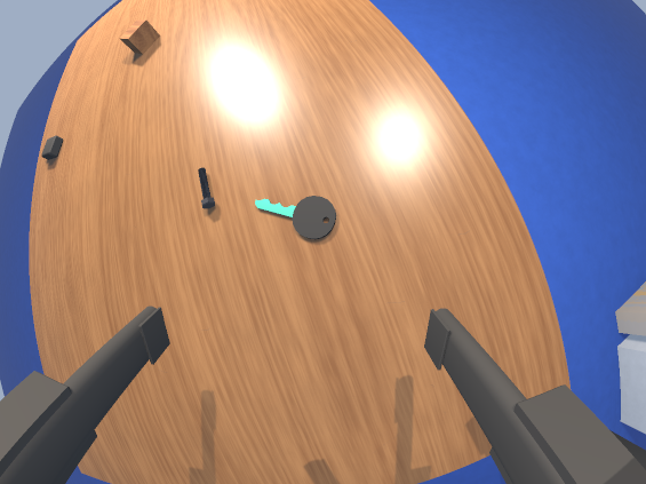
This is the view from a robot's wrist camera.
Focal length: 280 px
Query: If I'm looking through this camera, how far away is the cube at (140,37), in centimetres?
Result: 23.3 cm
Query: Which sits closer to the camera, the charger at (52,148) or pixel (196,221), in this frame?
Result: pixel (196,221)
Query: Measure how far the cube at (140,37) and the bolt at (207,200) are from each other. Use centimetres.
Result: 28.9 cm
Query: How far off is the bolt at (207,200) from whoever took this picture, in centimetres?
Result: 17.8 cm
Query: Tell me how far it is between the key at (305,215) and pixel (242,366). Use centimetres.
Result: 10.7 cm
Query: Is the key at (305,215) less than 9 cm away from where the picture was taken? Yes or no?
Result: no
Query: Please estimate how far the charger at (52,148) lies from pixel (126,279). Use centimetres.
Result: 28.6 cm
Query: Check if pixel (135,2) is closer to camera than pixel (531,169). Yes or no?
Result: yes
